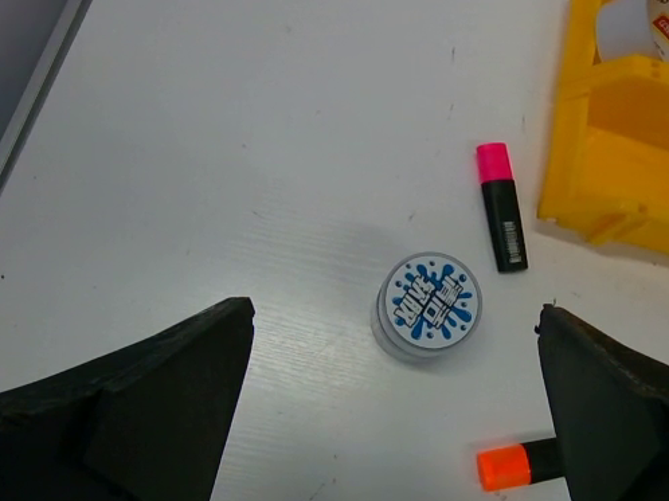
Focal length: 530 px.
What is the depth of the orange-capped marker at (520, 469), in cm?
33.6
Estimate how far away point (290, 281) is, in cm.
38.6
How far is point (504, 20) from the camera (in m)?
0.483
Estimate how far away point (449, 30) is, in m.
0.470
